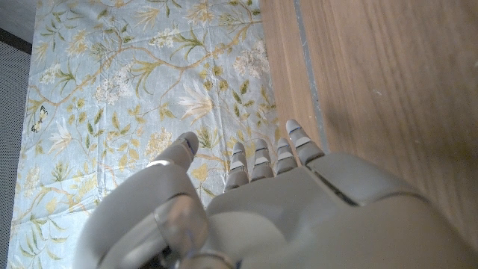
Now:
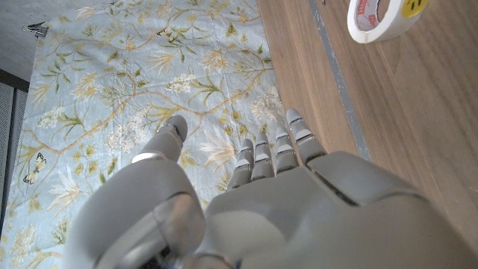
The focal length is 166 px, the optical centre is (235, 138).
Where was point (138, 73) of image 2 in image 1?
[124, 29]
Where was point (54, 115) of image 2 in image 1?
[53, 72]
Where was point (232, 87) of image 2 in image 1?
[215, 40]
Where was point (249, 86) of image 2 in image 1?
[233, 40]
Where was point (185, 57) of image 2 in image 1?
[170, 11]
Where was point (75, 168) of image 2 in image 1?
[68, 118]
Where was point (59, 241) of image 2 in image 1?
[56, 179]
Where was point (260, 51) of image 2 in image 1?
[249, 3]
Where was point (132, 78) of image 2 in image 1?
[119, 34]
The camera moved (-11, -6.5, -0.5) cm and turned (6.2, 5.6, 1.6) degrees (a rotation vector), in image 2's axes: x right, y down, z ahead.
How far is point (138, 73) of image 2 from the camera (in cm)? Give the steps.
Same point in image 1: (124, 29)
Lens distortion: small, but non-square pixels can throw off triangulation
Depth by eye: about 56.5 cm
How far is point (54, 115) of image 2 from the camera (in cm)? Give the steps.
Same point in image 1: (53, 72)
Lens distortion: small, but non-square pixels can throw off triangulation
Depth by eye: about 53.4 cm
